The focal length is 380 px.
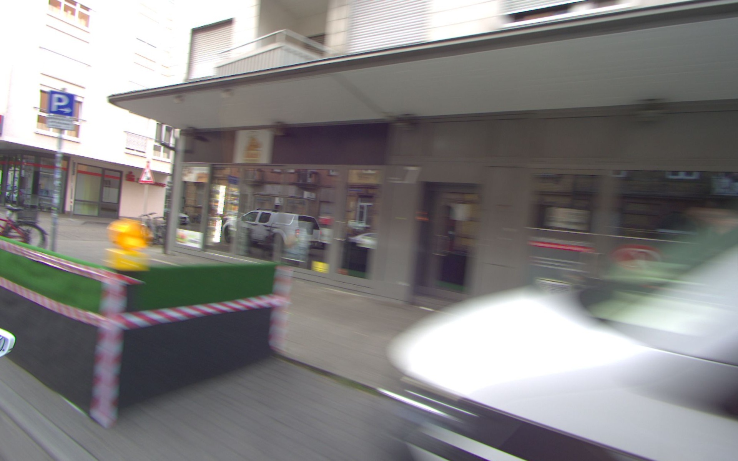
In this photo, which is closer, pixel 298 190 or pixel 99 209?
pixel 298 190

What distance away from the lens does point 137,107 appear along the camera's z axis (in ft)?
29.7

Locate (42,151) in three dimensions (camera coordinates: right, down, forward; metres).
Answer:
(-17.03, -4.48, 19.65)

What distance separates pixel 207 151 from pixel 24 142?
47.9ft

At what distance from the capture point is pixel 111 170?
926 inches

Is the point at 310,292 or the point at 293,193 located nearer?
the point at 310,292

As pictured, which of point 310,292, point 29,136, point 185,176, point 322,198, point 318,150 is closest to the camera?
point 310,292

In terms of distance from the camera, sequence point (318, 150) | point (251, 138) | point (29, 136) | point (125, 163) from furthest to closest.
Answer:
1. point (125, 163)
2. point (29, 136)
3. point (251, 138)
4. point (318, 150)

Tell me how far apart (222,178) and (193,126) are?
1952 millimetres

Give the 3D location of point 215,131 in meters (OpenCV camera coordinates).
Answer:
(-4.08, -2.77, 9.99)

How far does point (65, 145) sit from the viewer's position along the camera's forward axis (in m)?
19.4

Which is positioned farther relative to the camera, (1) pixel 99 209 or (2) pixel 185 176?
(1) pixel 99 209

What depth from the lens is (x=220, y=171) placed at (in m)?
11.8

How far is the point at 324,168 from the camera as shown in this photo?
8.09 m

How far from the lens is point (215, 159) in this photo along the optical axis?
32.7 feet

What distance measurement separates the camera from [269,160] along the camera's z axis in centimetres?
892

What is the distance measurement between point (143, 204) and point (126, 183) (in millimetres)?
1682

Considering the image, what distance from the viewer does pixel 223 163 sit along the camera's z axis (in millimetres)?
9795

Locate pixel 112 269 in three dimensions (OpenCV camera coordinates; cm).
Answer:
(-533, 56, 783)

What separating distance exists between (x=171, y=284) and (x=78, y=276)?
1596 mm

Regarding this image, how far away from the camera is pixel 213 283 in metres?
7.53

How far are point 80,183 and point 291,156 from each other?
2081 cm

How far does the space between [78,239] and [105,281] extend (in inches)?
327
